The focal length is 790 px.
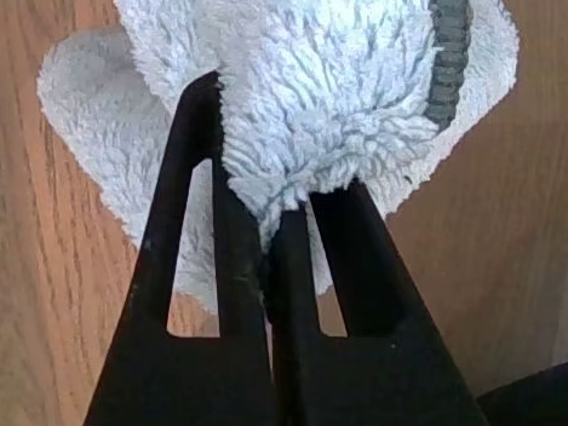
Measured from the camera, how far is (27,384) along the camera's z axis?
0.574 m

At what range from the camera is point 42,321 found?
549 millimetres

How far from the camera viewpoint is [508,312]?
0.587m

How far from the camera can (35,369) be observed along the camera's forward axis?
569 millimetres

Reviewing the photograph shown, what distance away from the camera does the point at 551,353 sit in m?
0.609

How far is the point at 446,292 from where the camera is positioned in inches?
22.54

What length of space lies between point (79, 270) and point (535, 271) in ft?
1.026

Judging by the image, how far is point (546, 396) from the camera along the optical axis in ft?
1.756

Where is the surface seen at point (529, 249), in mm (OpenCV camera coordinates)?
(163, 23, 561)

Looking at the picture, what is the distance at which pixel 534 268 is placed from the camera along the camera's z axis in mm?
570

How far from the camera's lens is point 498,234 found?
55.3 centimetres

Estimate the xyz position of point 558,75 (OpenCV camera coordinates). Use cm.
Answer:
(16.6, -8.5, 50.0)

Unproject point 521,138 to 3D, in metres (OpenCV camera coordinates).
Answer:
(0.148, -0.048, 0.518)
